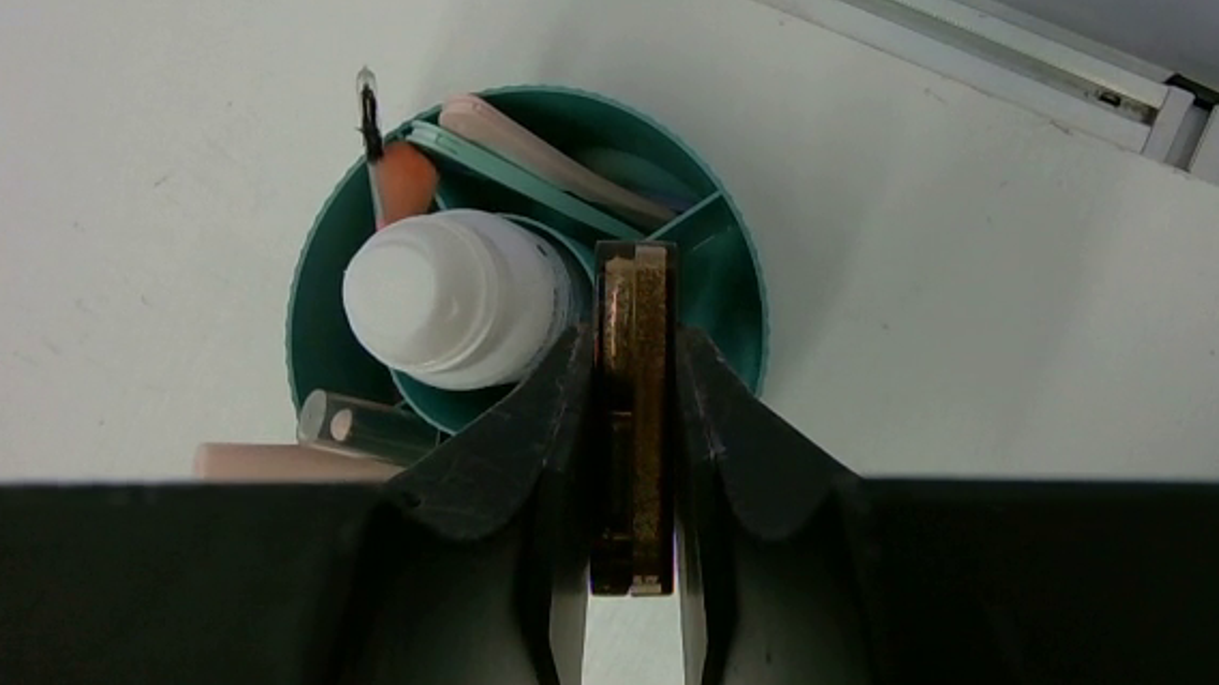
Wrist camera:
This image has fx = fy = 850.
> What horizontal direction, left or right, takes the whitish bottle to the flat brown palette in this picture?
Right.
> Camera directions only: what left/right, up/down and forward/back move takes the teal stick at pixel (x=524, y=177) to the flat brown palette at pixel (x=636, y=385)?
Right 3.5 centimetres, down 4.0 centimetres, back 14.5 centimetres.
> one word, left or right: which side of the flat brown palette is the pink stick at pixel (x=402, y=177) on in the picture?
Left.
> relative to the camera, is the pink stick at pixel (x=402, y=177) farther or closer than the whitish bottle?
Farther.
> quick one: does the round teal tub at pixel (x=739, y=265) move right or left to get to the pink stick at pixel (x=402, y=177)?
Left.
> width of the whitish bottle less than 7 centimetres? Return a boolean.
True
